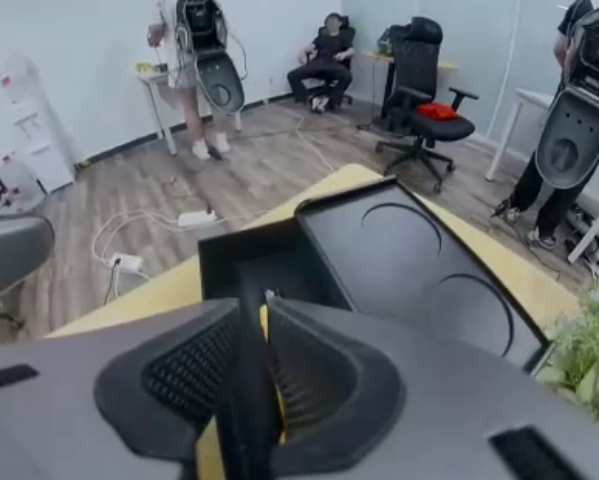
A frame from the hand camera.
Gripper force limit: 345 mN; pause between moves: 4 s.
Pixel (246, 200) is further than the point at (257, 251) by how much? About 1.16 m.
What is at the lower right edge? It is a plant with green leaves.
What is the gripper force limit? 345 mN
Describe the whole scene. In the foreground, a gripper's dark jaws reach over a light wooden table holding an open black box or case, with green leaves at the right edge. Behind it, one person sits in a chair while two others stand with large dark equipment in front of them. The room has pale walls, a wood-look floor with white cables and power strips, and a black office chair with something red on its seat.
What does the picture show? A gripper's dark jaws are over an open black box or case on a table, in a room with several people and office chairs.
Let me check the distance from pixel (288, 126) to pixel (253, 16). About 1.35 m.
